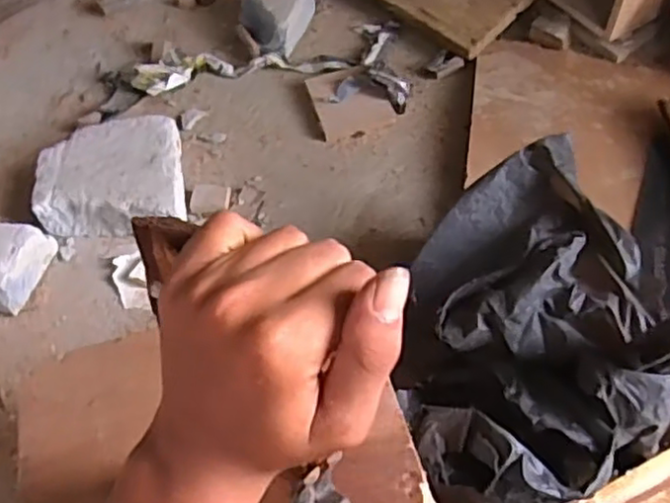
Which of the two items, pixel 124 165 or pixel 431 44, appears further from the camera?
pixel 431 44

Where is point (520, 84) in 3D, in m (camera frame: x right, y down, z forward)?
(0.283, -0.255, 1.034)

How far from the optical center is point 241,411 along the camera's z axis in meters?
0.239

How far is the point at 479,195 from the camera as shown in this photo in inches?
32.00

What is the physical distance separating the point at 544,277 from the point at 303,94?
1.787ft

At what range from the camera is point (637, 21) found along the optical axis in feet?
3.512

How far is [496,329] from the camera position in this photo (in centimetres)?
68.6

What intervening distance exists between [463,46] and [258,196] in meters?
0.419

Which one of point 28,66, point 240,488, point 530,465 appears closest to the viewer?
point 240,488

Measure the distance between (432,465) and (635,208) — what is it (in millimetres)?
501

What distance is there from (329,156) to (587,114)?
0.385m

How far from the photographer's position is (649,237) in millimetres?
928

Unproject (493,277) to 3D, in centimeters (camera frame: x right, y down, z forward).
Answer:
(16.7, 2.7, 71.7)

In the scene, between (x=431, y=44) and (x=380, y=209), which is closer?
(x=380, y=209)

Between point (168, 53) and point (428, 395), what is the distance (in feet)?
2.362

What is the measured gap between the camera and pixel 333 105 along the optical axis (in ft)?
3.394

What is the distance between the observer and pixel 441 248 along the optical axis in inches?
31.65

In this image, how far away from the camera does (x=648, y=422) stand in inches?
24.70

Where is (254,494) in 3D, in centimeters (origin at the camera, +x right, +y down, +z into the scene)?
(-3.3, 9.8, 27.5)

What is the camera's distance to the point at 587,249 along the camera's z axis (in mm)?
754

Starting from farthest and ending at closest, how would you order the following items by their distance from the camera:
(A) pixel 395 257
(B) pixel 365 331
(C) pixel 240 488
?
(A) pixel 395 257, (C) pixel 240 488, (B) pixel 365 331

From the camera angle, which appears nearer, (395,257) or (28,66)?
(395,257)

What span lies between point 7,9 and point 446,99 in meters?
0.823
